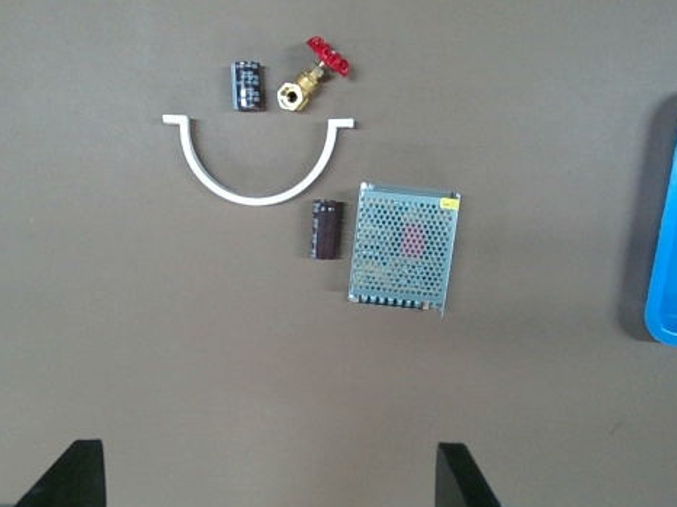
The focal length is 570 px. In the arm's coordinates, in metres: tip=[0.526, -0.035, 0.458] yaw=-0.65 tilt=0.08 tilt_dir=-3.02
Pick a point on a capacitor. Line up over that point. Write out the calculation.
Capacitor: pixel (327, 211)
Spot straight below the gripper: (319, 260)
Gap right in the picture ~ 0.010 m
Gap up in the picture ~ 0.051 m
Picture right, in the arm's axes = (cos(yaw), sin(yaw)) = (cos(-0.65), sin(-0.65)) = (0.796, -0.605)
Picture up, in the arm's axes = (-sin(yaw), cos(yaw)) = (0.605, 0.796)
Move = gap right * picture right + gap up * picture up = 0.010 * (0.796, -0.605) + 0.051 * (0.605, 0.796) = (0.039, 0.035) m
Target = tip + move = (0.526, -0.035) + (0.039, 0.035) = (0.565, 0.000) m
Length of the move = sqrt(0.039**2 + 0.035**2) = 0.052 m
Lined up already (within 0.02 m)? 0.052 >= 0.02, so no
